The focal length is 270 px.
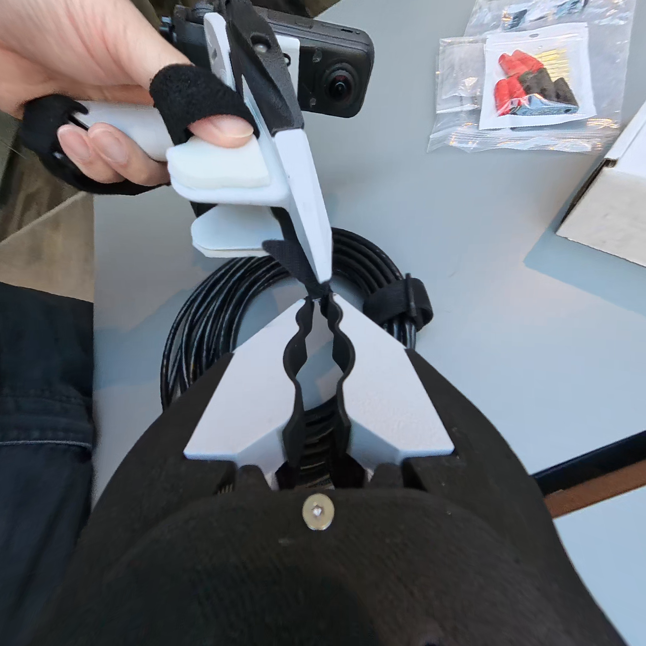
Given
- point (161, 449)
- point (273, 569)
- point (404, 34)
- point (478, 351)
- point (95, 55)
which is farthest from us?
point (404, 34)

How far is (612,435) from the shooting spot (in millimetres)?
144

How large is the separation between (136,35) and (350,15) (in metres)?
0.413

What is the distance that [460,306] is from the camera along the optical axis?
19.1 cm

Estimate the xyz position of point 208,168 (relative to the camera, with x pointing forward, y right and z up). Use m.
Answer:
(0.111, -0.047, 0.063)

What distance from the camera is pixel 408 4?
33.2 centimetres

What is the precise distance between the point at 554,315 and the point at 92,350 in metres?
0.415

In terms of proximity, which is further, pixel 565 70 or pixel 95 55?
pixel 565 70

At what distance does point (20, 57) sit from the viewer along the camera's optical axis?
10.8 cm

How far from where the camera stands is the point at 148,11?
69.52 inches

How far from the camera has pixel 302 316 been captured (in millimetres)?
119

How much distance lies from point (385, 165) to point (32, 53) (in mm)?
232

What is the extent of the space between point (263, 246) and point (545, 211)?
0.667ft

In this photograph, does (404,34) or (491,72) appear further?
(404,34)

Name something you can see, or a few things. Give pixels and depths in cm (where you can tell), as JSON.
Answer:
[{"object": "white box", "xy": [611, 195], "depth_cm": 15.0}, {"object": "coiled black cable", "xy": [195, 332]}, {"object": "pale grey counter", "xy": [489, 314], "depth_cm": 18.3}]

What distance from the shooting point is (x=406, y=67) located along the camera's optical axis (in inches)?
11.55

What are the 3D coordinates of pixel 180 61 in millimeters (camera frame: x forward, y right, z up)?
(108, -57, 104)

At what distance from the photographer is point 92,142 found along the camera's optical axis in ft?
0.402
